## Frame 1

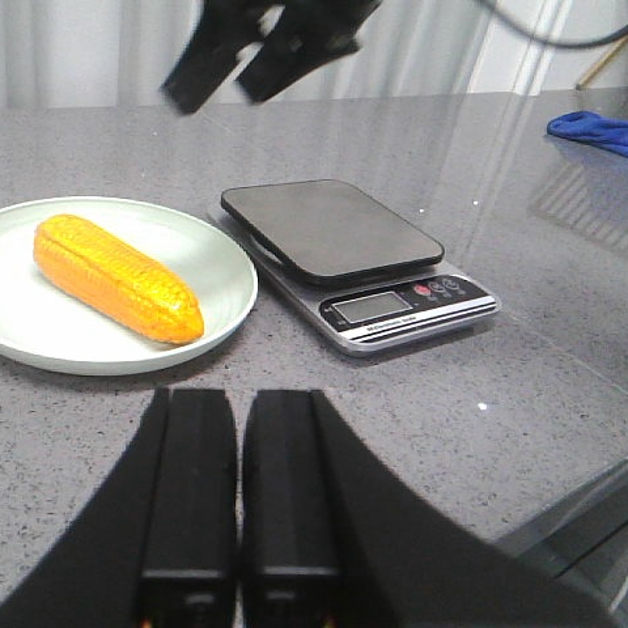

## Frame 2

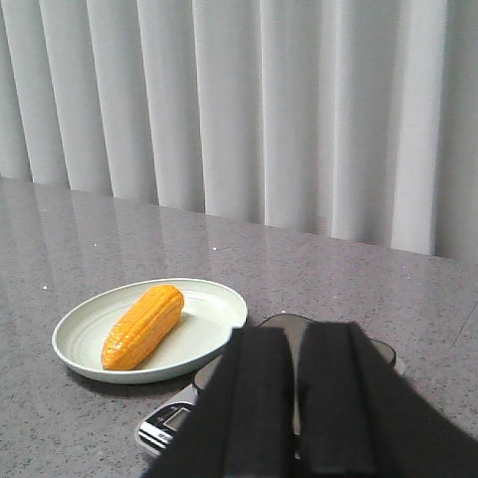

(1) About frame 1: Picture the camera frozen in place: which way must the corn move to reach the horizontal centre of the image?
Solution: Right.
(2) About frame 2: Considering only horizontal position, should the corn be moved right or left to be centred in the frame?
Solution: Right.
